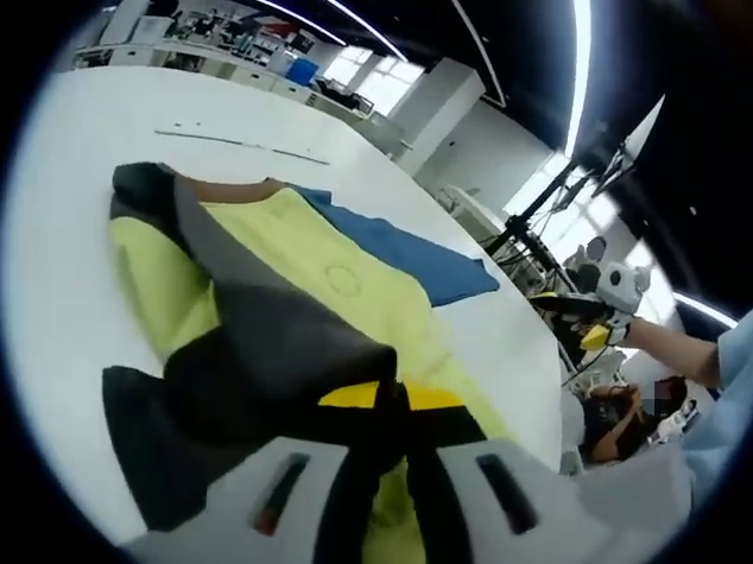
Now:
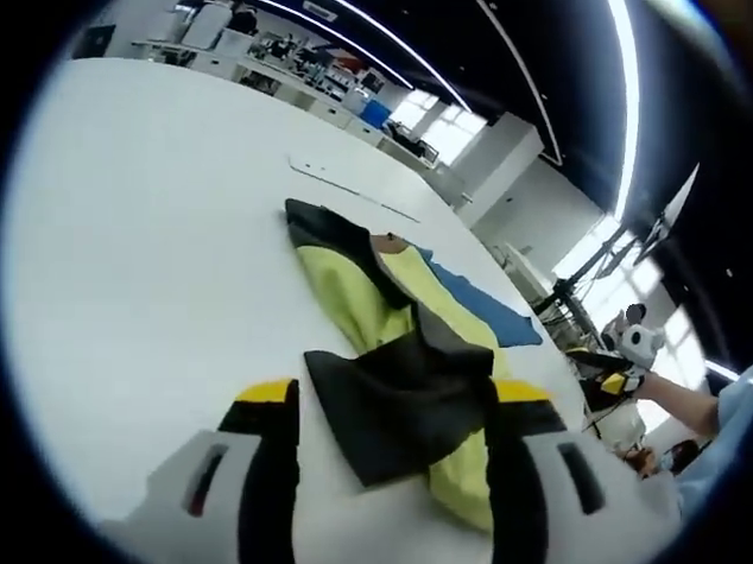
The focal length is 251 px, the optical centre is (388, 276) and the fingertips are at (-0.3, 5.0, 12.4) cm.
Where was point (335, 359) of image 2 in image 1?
[132, 377]
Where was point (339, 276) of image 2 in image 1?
[128, 254]
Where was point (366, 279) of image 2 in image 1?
[171, 250]
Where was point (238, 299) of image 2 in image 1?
out of view
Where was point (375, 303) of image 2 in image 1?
[177, 284]
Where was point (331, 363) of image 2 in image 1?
[122, 385]
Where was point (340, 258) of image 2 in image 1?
[141, 226]
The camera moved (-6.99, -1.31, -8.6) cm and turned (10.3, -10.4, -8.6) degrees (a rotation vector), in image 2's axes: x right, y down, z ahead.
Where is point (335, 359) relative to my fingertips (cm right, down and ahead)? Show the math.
Match in image 1: (132, 377)
Lens distortion: too large to triangulate
Estimated depth ≈ 14.3 cm
Right of the camera ≈ -3.2 cm
Down from the camera ≈ 5.0 cm
Offset = (right, down, depth) − fingertips = (-3.2, 5.0, 14.3) − (-0.3, 5.0, 12.4) = (-2.9, 0.0, 1.9) cm
Between the fingers? no
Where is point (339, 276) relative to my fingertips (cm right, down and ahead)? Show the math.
Match in image 1: (128, 254)
Lens distortion: too large to triangulate
Estimated depth ≈ 17.7 cm
Right of the camera = (x − centre x) × depth ÷ focal length = (339 − 388) × 17.7 ÷ 251 = -3.5 cm
Down from the camera = (y − centre y) × depth ÷ focal length = (276 − 276) × 17.7 ÷ 251 = 0.0 cm
Offset = (right, down, depth) − fingertips = (-3.5, 0.0, 17.7) − (-0.3, 5.0, 12.4) = (-3.2, -5.0, 5.3) cm
Between the fingers? no
